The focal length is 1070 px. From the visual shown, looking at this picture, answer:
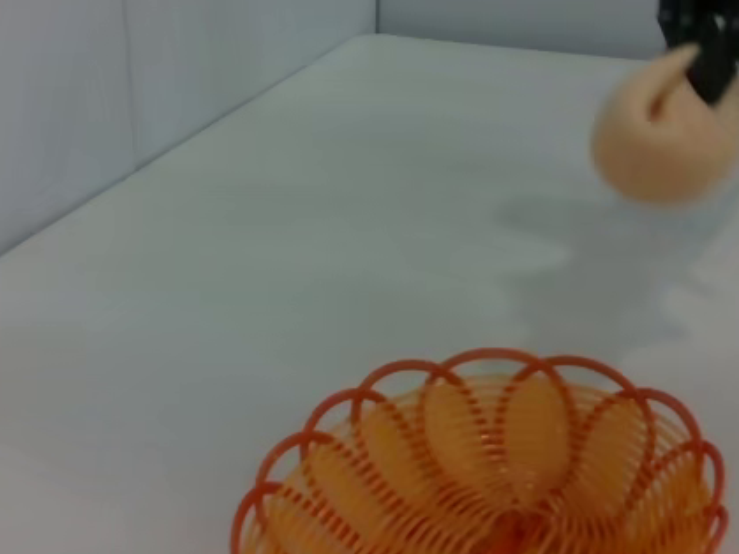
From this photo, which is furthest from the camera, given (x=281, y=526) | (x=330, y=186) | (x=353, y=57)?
(x=353, y=57)

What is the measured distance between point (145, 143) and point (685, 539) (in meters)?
0.455

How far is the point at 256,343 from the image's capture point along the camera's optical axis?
1.670 ft

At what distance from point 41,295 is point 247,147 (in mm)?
234

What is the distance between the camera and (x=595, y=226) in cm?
63.6

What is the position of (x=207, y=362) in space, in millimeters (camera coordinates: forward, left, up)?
(494, 75, -40)

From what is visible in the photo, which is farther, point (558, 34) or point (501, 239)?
point (558, 34)

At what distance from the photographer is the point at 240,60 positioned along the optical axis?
784mm

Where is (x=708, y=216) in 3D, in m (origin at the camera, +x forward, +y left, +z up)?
(0.652, -0.199, 0.036)

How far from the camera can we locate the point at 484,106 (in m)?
0.825

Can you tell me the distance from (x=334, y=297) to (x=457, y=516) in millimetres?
191

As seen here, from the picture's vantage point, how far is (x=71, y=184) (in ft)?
2.068

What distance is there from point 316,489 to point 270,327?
0.563 feet

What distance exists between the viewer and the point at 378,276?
1.879 ft

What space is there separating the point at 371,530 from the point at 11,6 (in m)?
0.345

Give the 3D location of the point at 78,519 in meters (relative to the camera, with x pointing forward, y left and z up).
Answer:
(0.396, 0.108, -0.090)

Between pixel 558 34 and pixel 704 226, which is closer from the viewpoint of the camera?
pixel 704 226

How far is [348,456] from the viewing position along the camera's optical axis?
1.233 feet

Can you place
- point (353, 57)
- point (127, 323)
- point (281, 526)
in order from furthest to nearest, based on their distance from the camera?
point (353, 57) → point (127, 323) → point (281, 526)

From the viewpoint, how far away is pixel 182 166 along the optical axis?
0.705m

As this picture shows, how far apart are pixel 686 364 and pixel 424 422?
164mm

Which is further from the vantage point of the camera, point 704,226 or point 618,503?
point 704,226

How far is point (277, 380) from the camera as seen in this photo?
1.581 feet
